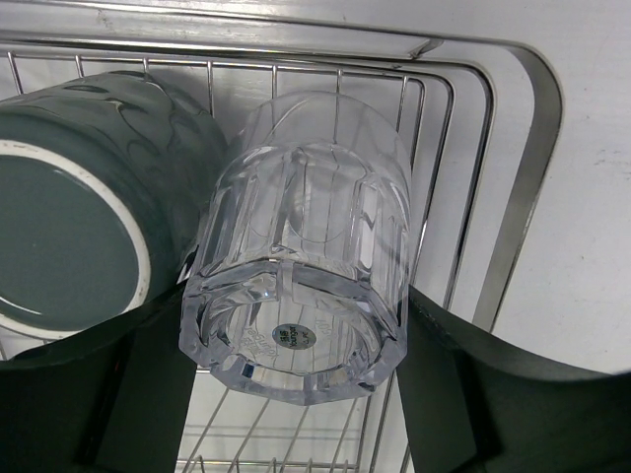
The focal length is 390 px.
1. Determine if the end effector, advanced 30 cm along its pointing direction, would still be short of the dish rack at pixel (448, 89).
No.
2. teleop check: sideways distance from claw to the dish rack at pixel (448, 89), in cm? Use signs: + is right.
7.5
